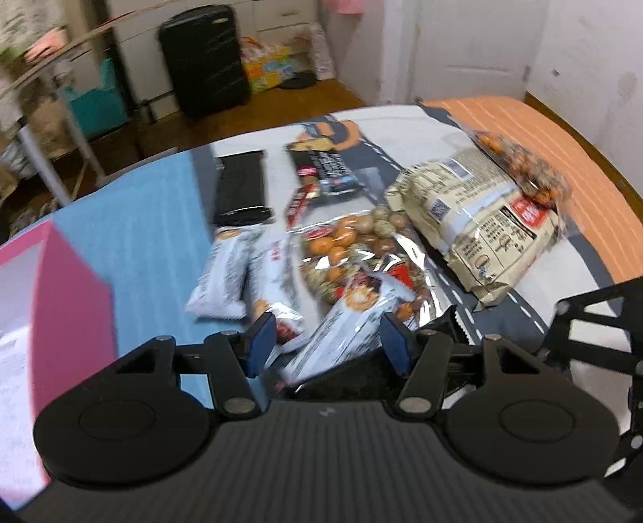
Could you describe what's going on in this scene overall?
A black gripper is held over a surface covered with a blue, white and orange patterned cloth, where several packaged snacks are gathered. A pink container sits at the left edge. Behind it are a wooden floor, a drying rack, white cabinets and a white door.

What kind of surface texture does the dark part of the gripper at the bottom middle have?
It is covered in fine parallel ridges.

How far is the silver snack bar near [349, 322] from where the picture was taken, in mm? No need to be exact. Say it as you would aloud.
One hundred seventy-eight millimetres

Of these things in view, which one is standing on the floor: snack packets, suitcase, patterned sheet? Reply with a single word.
Suitcase

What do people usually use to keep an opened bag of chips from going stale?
A bag clip

the black suitcase near [200, 52] vs the large beige bag near [478, 217], which is further away
The black suitcase

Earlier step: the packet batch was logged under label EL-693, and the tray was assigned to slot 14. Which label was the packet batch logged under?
EL-693

